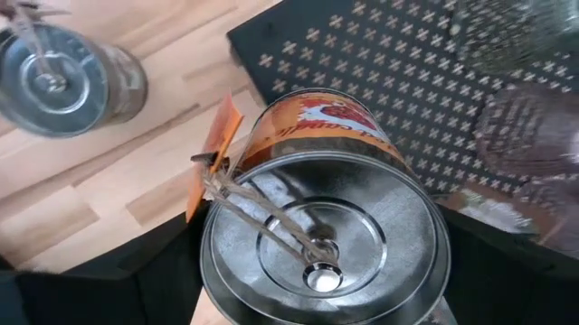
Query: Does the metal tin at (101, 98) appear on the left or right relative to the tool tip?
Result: left
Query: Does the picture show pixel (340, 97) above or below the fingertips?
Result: above
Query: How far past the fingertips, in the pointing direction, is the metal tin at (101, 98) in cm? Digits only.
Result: 11.0
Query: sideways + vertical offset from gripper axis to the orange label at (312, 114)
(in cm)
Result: left: 0.3 / up: 3.6
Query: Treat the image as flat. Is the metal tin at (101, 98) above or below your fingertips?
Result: above
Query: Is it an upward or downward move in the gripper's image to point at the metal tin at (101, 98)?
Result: up
